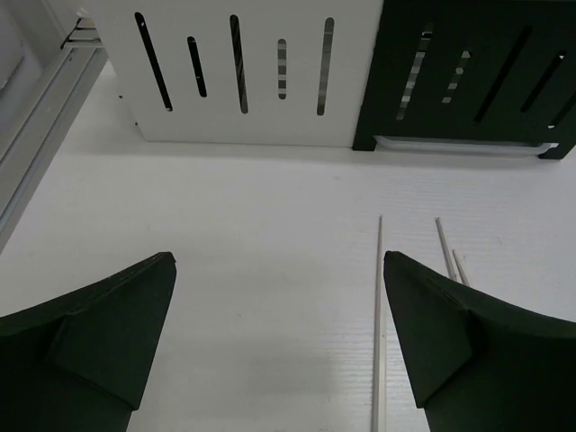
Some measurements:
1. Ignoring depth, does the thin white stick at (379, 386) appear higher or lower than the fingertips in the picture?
lower
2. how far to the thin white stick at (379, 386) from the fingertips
around 110 mm
